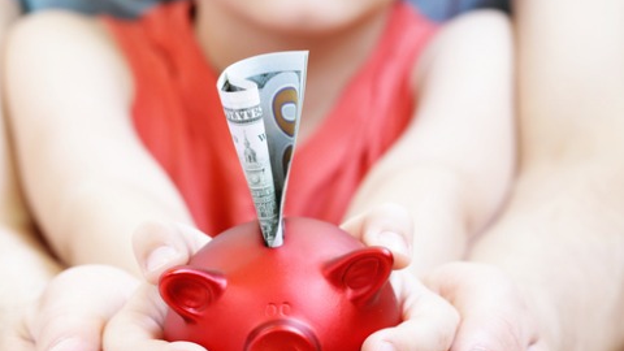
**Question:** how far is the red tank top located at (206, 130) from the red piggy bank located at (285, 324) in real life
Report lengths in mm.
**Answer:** 433 millimetres

